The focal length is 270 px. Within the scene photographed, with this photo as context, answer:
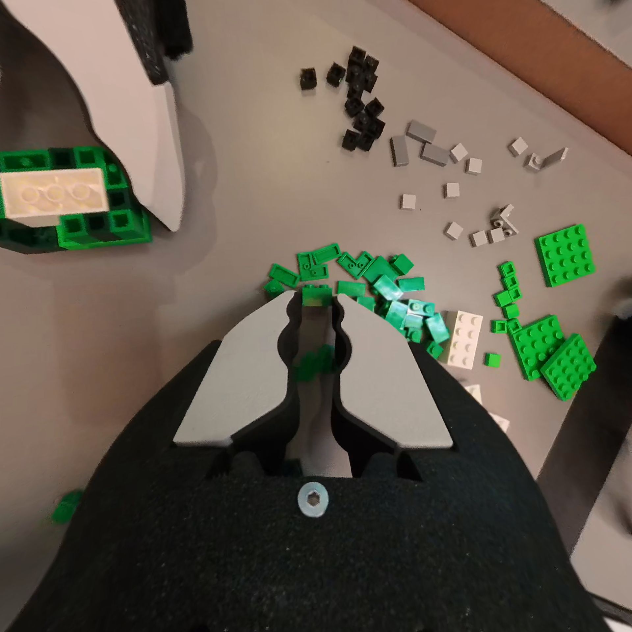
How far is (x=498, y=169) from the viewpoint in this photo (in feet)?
0.536

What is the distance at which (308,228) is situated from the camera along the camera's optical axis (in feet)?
0.496

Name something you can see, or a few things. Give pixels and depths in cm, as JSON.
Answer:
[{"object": "small green brick", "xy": [317, 293], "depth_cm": 13.9}]

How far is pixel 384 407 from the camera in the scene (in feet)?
0.233

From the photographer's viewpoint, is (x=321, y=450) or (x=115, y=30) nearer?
(x=115, y=30)

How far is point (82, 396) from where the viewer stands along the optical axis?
13.9 cm

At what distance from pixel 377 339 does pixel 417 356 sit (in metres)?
0.014

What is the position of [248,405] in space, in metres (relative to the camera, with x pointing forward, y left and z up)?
(0.071, 0.018, -0.024)

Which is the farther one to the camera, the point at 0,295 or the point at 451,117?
the point at 451,117

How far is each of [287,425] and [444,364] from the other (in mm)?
127

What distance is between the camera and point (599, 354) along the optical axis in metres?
0.175

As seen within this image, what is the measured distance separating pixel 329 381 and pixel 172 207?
0.117 metres

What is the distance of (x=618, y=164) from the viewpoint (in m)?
0.173

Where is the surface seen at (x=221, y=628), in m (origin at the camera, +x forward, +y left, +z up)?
(0.036, 0.013, -0.043)

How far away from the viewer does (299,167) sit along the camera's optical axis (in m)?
0.149

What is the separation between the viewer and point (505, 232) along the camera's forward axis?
0.163 m

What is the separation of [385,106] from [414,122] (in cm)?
1.9

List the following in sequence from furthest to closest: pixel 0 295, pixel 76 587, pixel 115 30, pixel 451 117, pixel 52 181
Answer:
pixel 451 117 > pixel 0 295 > pixel 52 181 > pixel 115 30 > pixel 76 587
